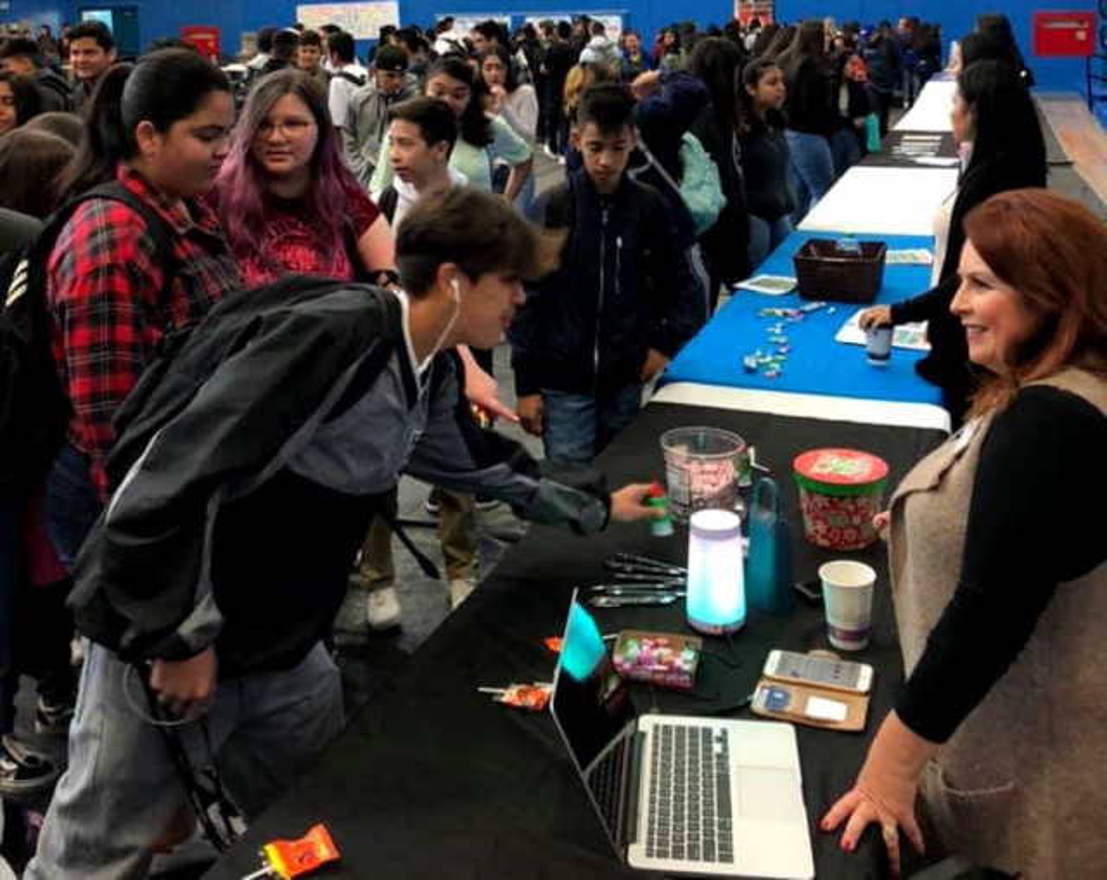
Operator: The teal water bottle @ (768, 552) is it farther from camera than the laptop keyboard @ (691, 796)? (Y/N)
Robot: Y
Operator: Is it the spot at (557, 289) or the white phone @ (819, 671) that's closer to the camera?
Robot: white phone @ (819, 671)
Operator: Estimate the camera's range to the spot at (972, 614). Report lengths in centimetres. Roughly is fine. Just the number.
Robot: 244
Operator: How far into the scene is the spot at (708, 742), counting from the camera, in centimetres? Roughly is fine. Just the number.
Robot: 272
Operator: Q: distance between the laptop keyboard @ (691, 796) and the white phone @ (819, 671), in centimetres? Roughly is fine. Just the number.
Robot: 39
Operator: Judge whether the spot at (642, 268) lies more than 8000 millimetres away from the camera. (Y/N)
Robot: N
